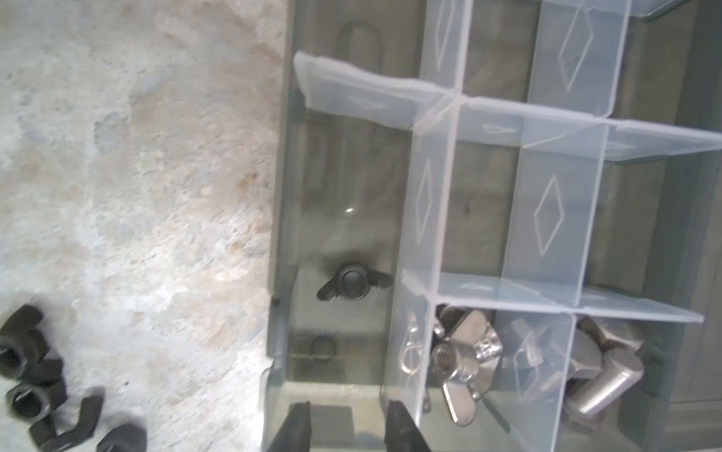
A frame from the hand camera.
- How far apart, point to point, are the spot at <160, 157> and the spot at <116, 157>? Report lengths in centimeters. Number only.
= 2.2
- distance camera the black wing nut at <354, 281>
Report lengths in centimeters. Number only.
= 16.7
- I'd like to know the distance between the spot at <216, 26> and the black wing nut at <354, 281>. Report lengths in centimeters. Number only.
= 14.1
